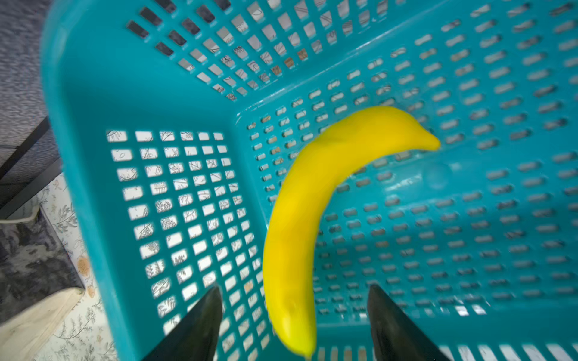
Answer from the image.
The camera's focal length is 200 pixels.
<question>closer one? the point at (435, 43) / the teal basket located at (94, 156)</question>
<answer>The teal basket located at (94, 156)</answer>
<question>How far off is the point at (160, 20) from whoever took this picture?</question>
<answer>10.4 centimeters</answer>
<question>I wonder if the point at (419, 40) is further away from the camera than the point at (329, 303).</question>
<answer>No</answer>
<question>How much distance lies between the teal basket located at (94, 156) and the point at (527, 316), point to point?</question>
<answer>26.5 centimeters</answer>
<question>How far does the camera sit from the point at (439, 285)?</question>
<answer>13.9 centimeters</answer>
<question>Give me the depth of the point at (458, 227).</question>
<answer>13.3 centimeters</answer>
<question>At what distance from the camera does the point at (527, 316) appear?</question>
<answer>12.4 centimeters</answer>
